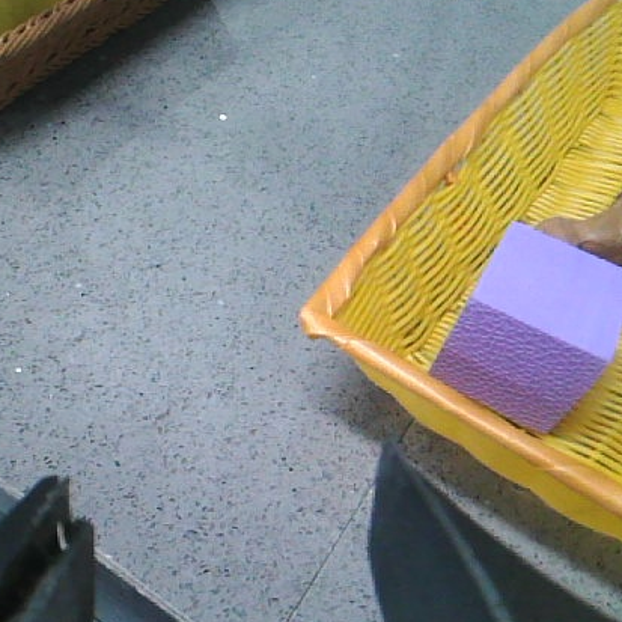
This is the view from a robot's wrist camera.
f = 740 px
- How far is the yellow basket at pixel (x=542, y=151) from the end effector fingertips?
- The yellow basket at pixel (x=542, y=151) sits 41.9 cm from the gripper's fingertips.
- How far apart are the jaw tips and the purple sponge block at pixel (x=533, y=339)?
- The purple sponge block at pixel (x=533, y=339) is located 23.6 cm from the end effector's fingertips.
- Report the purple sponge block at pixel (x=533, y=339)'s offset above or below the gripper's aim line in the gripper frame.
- The gripper's vertical error to the purple sponge block at pixel (x=533, y=339), expressed in its own frame, is 4.5 cm down.
